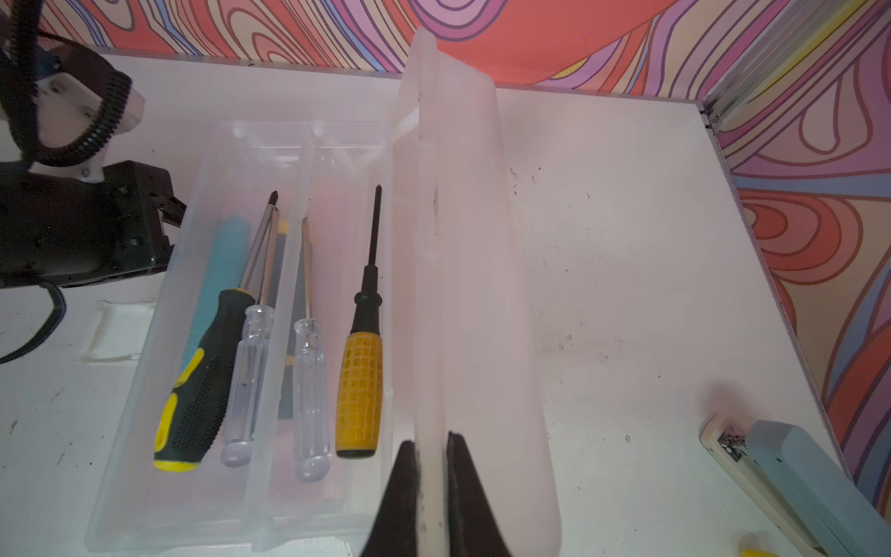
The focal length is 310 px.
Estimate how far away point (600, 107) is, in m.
0.477
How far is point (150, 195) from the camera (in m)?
0.213
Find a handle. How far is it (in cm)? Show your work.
Pixel: (193, 414)
Opposite edges: (182, 372), (229, 391)
Apparent size = √((229 − 182)² + (391 − 372)²) = 51 px
Actual size ≈ 2.9 cm
Distance = focal length × actual size ÷ apparent size = 310 × 2.9 ÷ 51 = 17.6 cm
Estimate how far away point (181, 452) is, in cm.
16.9
